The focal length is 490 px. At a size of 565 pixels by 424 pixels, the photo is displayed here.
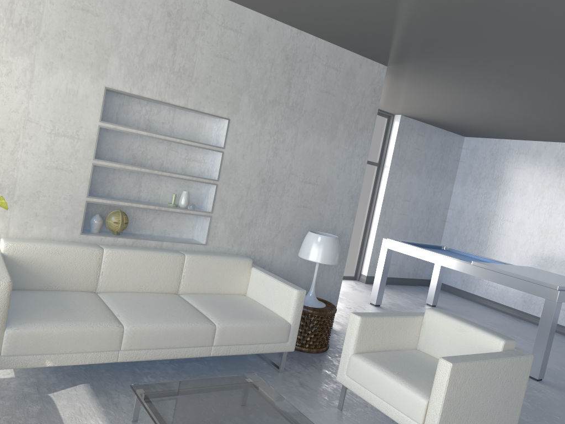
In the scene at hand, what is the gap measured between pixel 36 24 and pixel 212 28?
116 cm

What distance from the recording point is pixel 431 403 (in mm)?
2474

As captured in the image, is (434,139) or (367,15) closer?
(367,15)

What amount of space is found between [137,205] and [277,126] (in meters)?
1.29

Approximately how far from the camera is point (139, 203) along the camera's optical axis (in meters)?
3.46

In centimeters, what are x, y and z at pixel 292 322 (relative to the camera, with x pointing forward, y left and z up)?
(335, -7, -75)

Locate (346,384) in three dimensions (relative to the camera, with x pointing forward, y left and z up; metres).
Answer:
(2.97, -0.38, -1.04)

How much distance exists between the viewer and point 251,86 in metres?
3.79

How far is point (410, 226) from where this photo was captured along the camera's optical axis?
7.59 m

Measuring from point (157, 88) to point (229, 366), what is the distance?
1961 mm

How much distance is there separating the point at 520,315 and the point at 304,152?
4.58 meters

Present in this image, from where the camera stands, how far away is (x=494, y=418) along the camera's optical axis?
8.96 ft

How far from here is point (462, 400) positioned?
2518mm

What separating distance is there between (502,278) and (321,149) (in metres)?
2.14

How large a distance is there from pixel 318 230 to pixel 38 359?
2565 mm

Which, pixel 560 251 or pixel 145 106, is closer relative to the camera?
pixel 145 106

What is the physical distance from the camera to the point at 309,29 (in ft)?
12.8

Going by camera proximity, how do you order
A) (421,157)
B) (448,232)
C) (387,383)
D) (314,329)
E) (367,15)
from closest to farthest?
(387,383) < (367,15) < (314,329) < (421,157) < (448,232)

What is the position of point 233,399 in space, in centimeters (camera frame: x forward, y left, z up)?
(247, 24, -94)

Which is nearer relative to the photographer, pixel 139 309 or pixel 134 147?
pixel 139 309

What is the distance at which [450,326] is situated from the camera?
3097 millimetres

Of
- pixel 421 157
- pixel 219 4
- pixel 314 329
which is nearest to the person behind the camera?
pixel 219 4

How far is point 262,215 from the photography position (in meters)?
4.06
